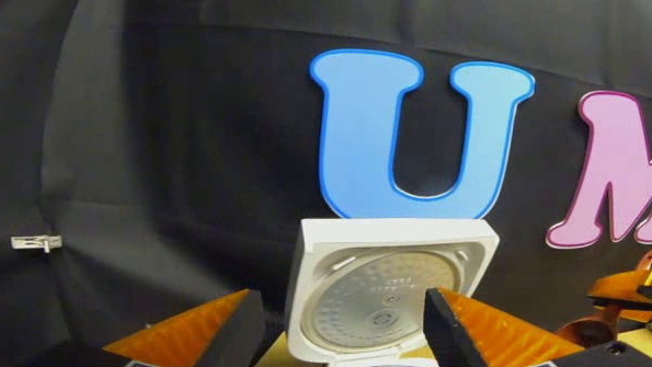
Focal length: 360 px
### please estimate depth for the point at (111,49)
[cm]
Roughly 53.3 cm.

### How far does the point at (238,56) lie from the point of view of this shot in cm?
51.1 cm.

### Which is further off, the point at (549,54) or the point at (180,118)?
That's the point at (180,118).

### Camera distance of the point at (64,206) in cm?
Estimated at 52.1 cm.

